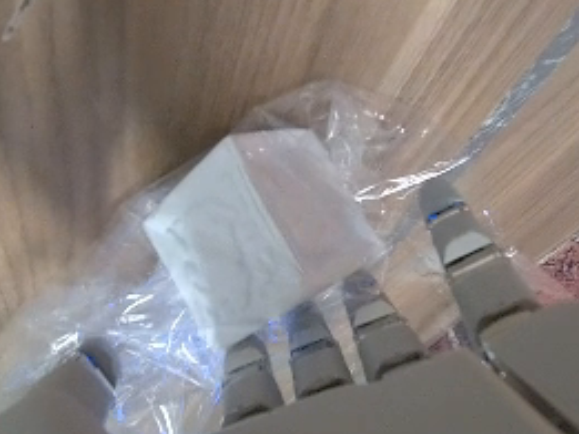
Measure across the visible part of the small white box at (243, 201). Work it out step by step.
Physical size ~ 3.8 cm
Edge pixels: (214, 146), (298, 302)
Size in pixels = sqrt((298 - 214)**2 + (302 - 146)**2) = 177 px
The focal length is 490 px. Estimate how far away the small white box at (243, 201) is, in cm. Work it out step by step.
Depth = focal length * physical size / size in pixels = 490 * 3.8 / 177 = 10.5 cm
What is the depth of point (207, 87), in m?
0.122
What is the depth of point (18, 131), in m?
0.114
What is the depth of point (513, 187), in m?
0.217
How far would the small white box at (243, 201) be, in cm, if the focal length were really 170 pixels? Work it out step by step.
Depth = focal length * physical size / size in pixels = 170 * 3.8 / 177 = 3.6 cm
